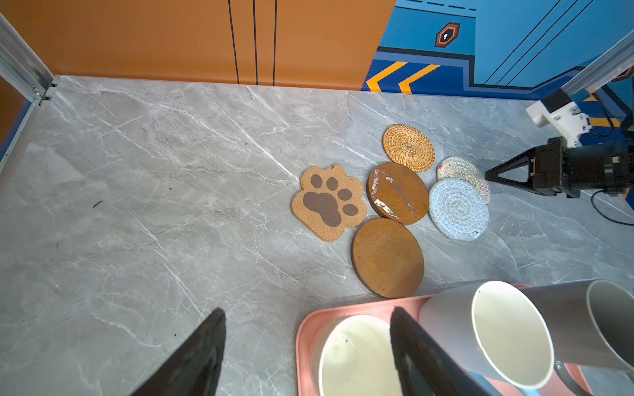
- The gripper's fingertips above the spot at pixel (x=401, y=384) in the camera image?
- yes
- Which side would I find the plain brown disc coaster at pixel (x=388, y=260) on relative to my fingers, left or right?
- right
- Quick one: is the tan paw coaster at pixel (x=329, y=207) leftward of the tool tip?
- no
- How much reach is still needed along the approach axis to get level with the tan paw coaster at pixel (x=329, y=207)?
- ~241 mm
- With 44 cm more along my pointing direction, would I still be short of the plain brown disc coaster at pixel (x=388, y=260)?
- no
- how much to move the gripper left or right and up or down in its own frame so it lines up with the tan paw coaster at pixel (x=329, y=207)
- right by 35 mm and down by 85 mm
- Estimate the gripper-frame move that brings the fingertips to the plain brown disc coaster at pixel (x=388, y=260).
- right by 119 mm, down by 139 mm and forward by 187 mm
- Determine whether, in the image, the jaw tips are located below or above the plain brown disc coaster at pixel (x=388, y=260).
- below
